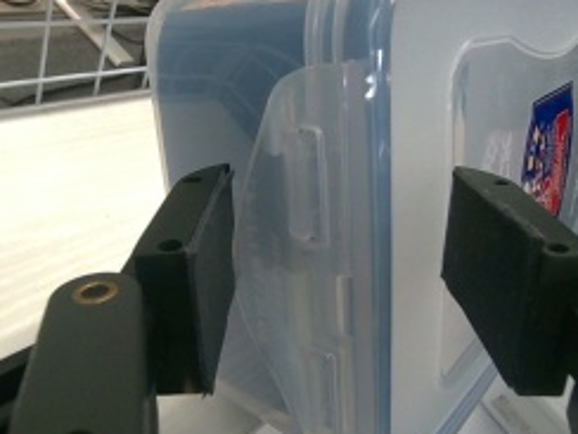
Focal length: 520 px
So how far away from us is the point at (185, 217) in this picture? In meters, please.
0.092 meters.
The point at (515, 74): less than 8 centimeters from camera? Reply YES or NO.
NO.
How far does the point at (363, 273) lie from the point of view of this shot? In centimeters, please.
10.2 centimeters.
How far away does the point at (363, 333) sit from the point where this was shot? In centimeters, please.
10.7 centimeters.
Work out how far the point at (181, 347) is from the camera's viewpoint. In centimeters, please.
8.3 centimeters.
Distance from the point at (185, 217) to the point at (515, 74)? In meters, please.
0.138 meters.
